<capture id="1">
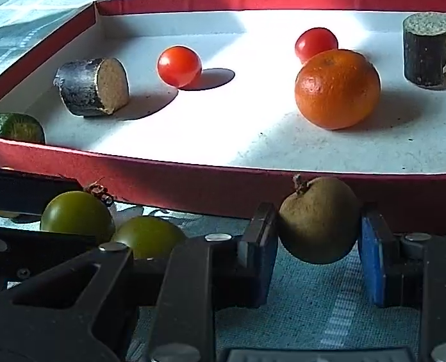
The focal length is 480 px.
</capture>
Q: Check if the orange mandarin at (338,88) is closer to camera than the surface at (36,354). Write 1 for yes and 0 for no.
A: 0
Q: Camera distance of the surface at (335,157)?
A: approx. 225mm
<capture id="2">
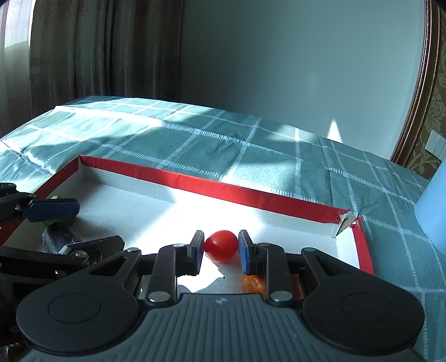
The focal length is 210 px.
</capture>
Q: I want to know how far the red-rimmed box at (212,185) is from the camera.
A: approx. 198mm
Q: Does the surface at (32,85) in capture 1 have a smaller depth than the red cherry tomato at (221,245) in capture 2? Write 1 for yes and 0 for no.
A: 0
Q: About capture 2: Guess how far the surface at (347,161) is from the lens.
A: approx. 358mm
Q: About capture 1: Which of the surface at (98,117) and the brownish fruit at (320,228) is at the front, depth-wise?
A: the brownish fruit at (320,228)
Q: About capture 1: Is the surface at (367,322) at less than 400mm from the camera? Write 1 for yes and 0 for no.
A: 1
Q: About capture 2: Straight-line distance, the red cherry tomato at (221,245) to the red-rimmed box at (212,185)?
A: approx. 77mm
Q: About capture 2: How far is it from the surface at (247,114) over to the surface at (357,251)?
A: approx. 962mm
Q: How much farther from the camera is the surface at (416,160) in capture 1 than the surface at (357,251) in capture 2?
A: 56mm
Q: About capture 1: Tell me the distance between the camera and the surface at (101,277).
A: approx. 84mm
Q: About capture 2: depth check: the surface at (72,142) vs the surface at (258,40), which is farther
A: the surface at (258,40)
